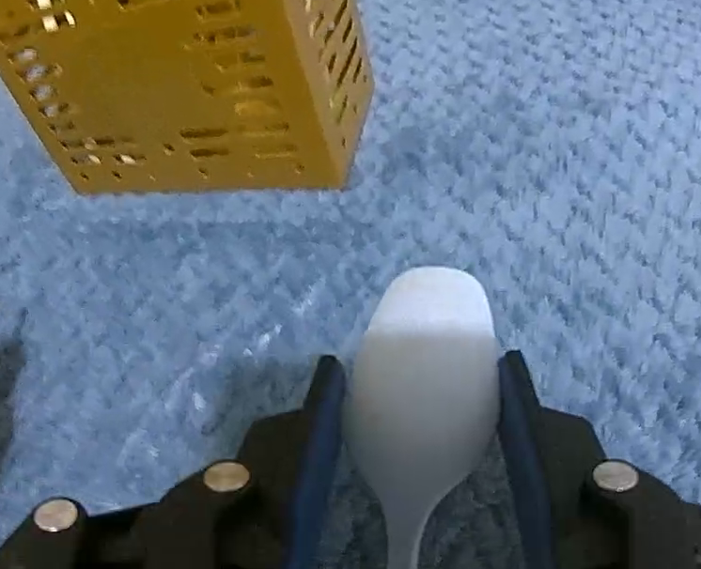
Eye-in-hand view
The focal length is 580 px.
For this image, determine the depth of the yellow slotted caddy at [191, 41]. (in cm) A rough figure will do. Tell me briefly.
It's roughly 19 cm from the lens.
distance camera point [509, 129]
(in cm) A rough figure will do. Tell me briefly.
Looks like 23 cm.
Now find how far the yellow slotted caddy at [191, 41] is from the white spoon at [423, 400]. (in cm) A rough figure will do. Tell me briefly.
Roughly 15 cm in a straight line.
Order point [698, 28] and the white spoon at [423, 400] by distance to the camera: which is closest? Tell me briefly.
The white spoon at [423, 400], by the look of it.
Out of point [604, 352] and point [401, 26], which one is the farther away? Tell me briefly.
Point [401, 26] is deeper.
What's the distance to point [514, 196] from the camera position (cm)? A rough figure will do. Tell me briefly.
Depth: 21 cm.
Okay, how far behind point [339, 497] does point [32, 354] sit (cm)? A rough figure will do. Tell me briefly.
By about 6 cm.
